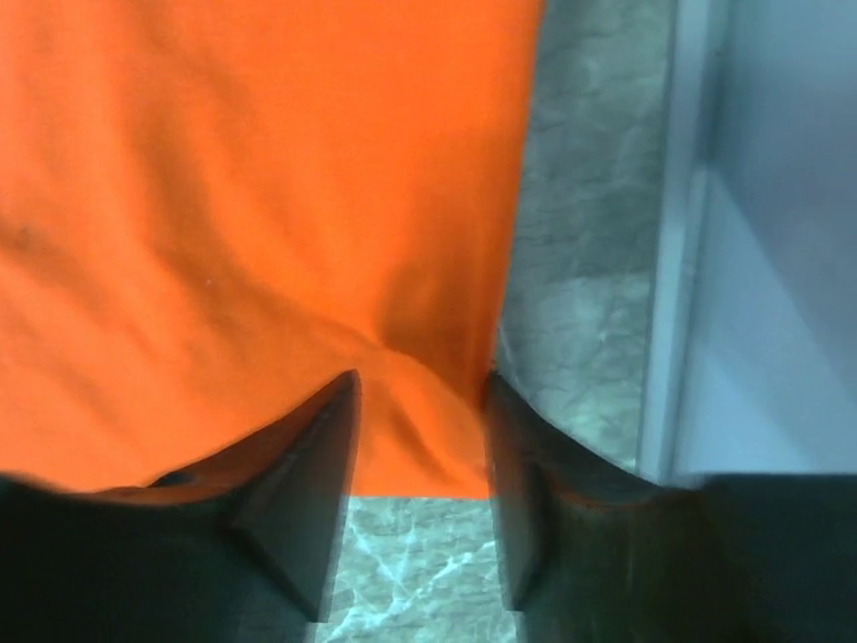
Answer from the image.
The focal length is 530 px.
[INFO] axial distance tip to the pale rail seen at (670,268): 4 cm
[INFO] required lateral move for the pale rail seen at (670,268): right
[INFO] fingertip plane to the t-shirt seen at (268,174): 3 cm
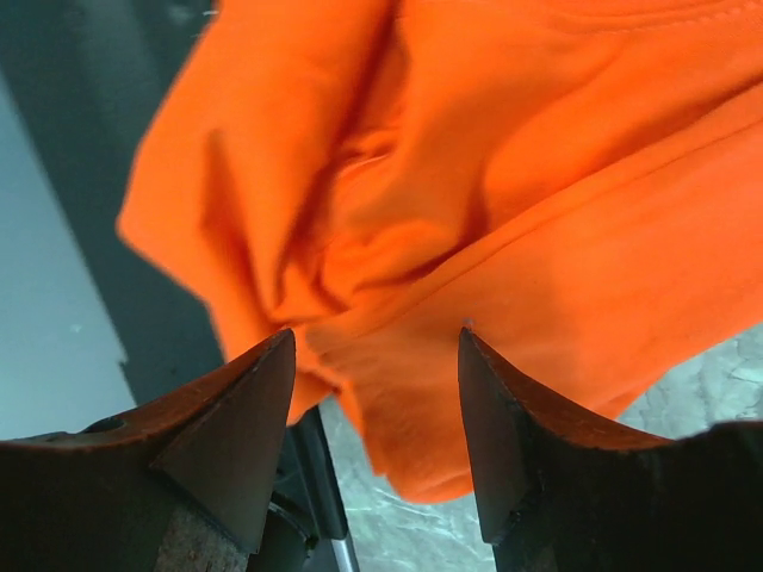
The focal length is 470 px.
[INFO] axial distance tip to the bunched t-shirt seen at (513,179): 3 cm
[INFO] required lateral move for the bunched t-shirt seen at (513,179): right
